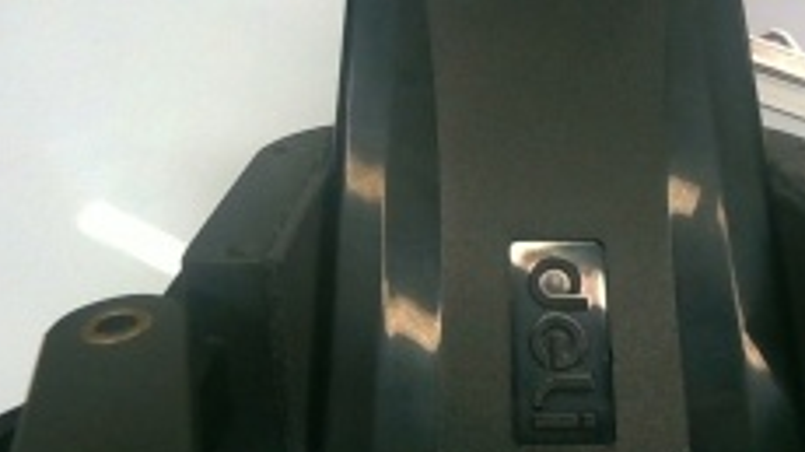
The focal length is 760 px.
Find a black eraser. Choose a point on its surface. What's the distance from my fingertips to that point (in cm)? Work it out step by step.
Where the fingertips would meet: at (541, 236), depth ≈ 11.2 cm
Black eraser: at (537, 247), depth ≈ 7.7 cm
Forward = object depth − fingertip depth = 7.7 − 11.2 = -3.5 cm
Right of the fingertips ≈ -0.3 cm
Down from the fingertips ≈ -0.1 cm
Straight-line distance = √(forward² + right² + down²) = √((-3.5)² + (-0.3)² + (-0.1)²) = 3.5 cm
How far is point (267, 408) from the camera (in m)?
0.071
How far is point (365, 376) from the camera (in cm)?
7.3
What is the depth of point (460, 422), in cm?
7.1
